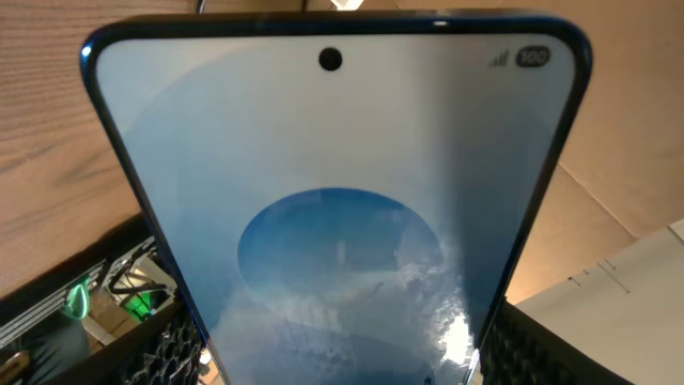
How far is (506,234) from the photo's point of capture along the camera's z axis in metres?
0.070

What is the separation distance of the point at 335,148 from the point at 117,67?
0.119 ft

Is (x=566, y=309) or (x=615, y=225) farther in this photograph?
(x=566, y=309)

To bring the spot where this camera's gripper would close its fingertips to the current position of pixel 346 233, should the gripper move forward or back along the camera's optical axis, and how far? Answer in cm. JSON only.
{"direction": "back", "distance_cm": 2.5}

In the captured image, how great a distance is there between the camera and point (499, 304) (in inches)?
3.15

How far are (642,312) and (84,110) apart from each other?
11.616 ft

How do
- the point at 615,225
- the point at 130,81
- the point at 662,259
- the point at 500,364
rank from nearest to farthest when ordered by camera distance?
the point at 130,81, the point at 500,364, the point at 615,225, the point at 662,259

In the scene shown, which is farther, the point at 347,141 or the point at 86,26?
the point at 86,26

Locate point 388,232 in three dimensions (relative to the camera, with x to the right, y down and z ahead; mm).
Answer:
(9, 8, 70)

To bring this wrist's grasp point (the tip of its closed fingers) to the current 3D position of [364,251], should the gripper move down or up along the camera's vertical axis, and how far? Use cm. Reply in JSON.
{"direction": "up", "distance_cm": 2.1}

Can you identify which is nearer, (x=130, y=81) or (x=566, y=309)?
(x=130, y=81)

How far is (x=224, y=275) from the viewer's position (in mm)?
76

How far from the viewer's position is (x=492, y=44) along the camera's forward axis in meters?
0.051

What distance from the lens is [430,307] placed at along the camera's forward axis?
0.081m

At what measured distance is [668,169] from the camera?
705 millimetres

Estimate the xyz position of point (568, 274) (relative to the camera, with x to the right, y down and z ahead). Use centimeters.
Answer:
(56.7, 20.7, 87.2)

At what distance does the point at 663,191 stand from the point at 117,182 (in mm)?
972

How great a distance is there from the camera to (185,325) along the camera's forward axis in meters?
0.081

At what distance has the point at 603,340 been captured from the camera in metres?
2.553

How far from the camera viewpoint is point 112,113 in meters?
0.057

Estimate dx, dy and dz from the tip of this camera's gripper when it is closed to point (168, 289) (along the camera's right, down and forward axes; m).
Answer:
(-0.220, 0.088, 0.338)

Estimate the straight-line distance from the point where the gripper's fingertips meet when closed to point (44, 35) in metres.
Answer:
0.182

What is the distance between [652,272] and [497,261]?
377.0 cm

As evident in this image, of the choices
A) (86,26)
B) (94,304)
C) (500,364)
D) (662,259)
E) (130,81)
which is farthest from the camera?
(662,259)

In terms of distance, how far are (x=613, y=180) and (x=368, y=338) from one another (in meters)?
0.883

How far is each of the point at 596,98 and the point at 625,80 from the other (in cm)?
5.4

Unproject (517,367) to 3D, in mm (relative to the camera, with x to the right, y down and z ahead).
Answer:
(38, 38, 74)
